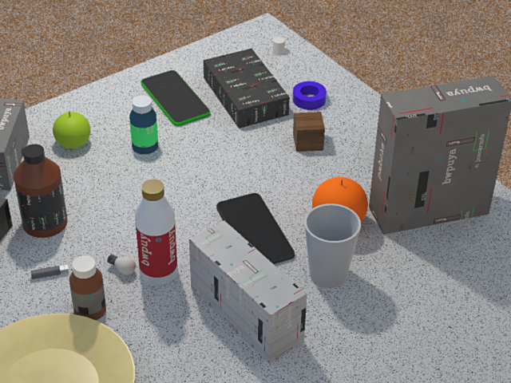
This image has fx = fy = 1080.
Measured point to point, the spot at pixel (x=117, y=271) and the cap at (x=279, y=45) are 0.6 m apart.
The cap at (x=279, y=45) sits 1.9 m from the camera.
Given the box at (x=247, y=291) and the block at (x=308, y=132), the farther one from the lens is the block.
Out of the spot at pixel (x=5, y=367) and the spot at pixel (x=482, y=205), closest to the camera is the spot at pixel (x=5, y=367).
The spot at pixel (x=385, y=142) sits 1.5 m from the camera.
Seen from the camera, the spot at pixel (x=60, y=209) lies at a depth of 1.6 m.
The range from the camera to the spot at pixel (x=362, y=243) is 1.6 m.
